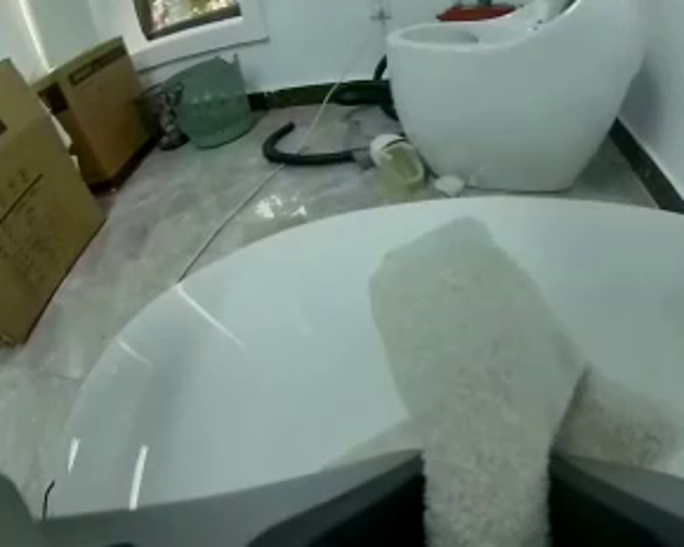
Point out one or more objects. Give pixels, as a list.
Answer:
- white fluffy cloth [475, 458]

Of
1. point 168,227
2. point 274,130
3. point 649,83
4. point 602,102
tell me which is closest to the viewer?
point 602,102

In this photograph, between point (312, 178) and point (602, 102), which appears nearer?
point (602, 102)

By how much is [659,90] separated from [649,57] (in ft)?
0.446

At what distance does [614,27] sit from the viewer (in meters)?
0.509

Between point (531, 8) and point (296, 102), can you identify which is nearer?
point (531, 8)

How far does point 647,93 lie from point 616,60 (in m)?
0.402

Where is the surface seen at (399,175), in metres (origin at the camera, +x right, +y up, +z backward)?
(0.159, 0.289, -1.028)

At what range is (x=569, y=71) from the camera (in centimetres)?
60.7

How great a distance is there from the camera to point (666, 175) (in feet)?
2.288

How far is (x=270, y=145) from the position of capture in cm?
145.1

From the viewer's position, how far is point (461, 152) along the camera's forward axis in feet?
2.949

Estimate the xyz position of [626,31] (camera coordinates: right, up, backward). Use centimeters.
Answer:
(56.6, 55.2, -50.8)

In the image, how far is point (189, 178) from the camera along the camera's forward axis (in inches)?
58.09

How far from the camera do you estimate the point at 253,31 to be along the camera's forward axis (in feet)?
5.155

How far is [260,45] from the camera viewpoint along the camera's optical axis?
162.5 centimetres

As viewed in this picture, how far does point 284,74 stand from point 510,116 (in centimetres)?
132.4

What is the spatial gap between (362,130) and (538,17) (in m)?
0.811
